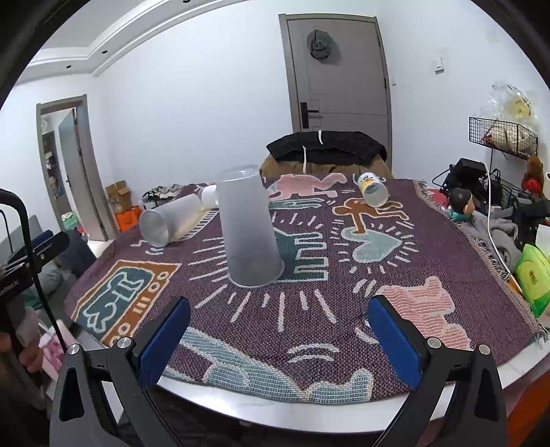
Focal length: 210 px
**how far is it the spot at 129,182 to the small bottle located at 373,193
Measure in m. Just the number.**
2.692

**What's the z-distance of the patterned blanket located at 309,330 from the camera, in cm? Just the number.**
21.1

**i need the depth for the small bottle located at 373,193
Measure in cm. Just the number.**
44.8

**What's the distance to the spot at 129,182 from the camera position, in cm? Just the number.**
208.0

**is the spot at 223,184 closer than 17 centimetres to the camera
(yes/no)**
no

